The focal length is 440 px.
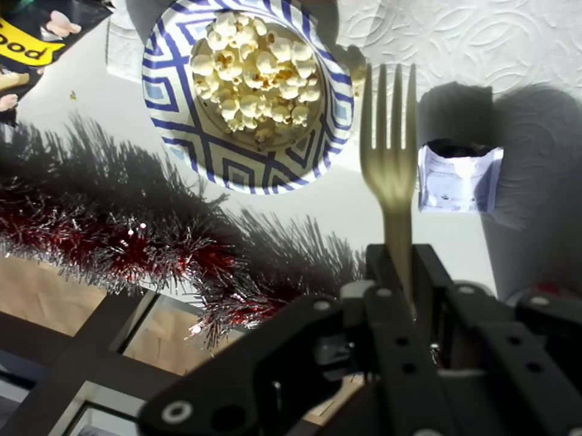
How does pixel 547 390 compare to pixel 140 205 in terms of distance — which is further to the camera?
pixel 140 205

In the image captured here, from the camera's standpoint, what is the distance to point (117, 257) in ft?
1.411

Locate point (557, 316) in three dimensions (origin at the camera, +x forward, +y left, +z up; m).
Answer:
(0.109, -0.068, -0.025)

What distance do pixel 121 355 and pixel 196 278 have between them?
0.219m

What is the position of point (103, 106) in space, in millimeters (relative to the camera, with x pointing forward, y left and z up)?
(394, 160, 96)

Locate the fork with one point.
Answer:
(389,176)

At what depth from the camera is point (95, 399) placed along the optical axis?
577mm

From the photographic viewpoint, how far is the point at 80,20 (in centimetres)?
29.8

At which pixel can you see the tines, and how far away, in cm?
(397,109), 19.6 cm

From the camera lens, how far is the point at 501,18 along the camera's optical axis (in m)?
0.281

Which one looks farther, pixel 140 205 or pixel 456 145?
pixel 140 205

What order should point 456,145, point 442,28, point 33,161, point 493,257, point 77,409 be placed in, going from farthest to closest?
point 77,409 > point 33,161 > point 493,257 > point 456,145 > point 442,28

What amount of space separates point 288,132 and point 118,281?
8.68 inches

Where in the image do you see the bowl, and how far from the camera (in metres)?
[234, 172], 0.362 metres

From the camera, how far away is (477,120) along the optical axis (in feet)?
1.059

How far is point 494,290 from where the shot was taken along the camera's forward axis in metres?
0.414

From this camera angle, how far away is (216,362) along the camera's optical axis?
0.326ft

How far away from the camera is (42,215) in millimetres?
446

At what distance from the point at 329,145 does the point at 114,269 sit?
245 millimetres

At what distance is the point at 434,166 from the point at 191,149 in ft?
0.616
